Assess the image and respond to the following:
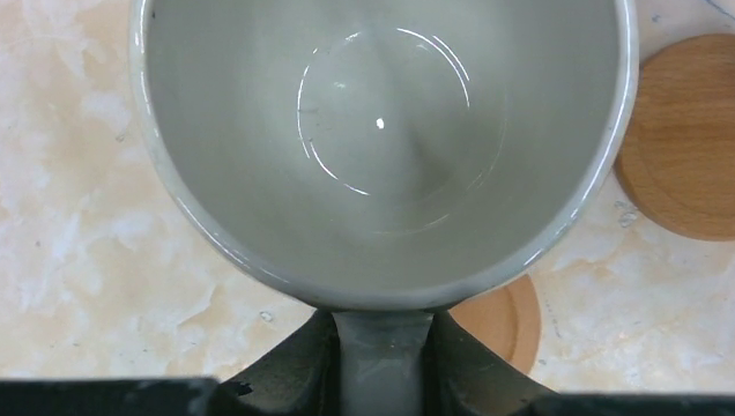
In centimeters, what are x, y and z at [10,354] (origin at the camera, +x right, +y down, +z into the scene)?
(-16.8, 6.9, 23.6)

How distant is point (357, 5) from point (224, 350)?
0.16m

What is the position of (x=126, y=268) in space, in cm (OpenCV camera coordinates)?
(-11.2, 2.8, 23.4)

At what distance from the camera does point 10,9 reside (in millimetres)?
250

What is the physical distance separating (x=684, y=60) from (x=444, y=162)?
142mm

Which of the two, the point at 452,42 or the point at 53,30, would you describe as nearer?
the point at 452,42

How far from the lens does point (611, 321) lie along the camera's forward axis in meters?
0.21

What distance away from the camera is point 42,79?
0.805 feet

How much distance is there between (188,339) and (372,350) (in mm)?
164

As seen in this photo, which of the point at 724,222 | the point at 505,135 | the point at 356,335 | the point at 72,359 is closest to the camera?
the point at 356,335

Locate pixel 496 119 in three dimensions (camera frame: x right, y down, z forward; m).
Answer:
(0.038, -0.026, 0.146)

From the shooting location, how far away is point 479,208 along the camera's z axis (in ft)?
0.44

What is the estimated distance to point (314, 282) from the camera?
0.347 feet

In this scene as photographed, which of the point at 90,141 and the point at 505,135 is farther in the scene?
the point at 90,141

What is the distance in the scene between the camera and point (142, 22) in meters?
0.10

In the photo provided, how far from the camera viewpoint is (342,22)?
149 millimetres

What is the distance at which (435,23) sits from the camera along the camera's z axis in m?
0.15

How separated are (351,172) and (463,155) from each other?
0.113 ft

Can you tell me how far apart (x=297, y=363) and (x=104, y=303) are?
0.608 feet

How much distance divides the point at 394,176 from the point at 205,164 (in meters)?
0.06

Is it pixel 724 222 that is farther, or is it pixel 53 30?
pixel 53 30

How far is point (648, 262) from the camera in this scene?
213 millimetres

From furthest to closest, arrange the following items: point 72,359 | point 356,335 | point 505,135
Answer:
point 72,359, point 505,135, point 356,335
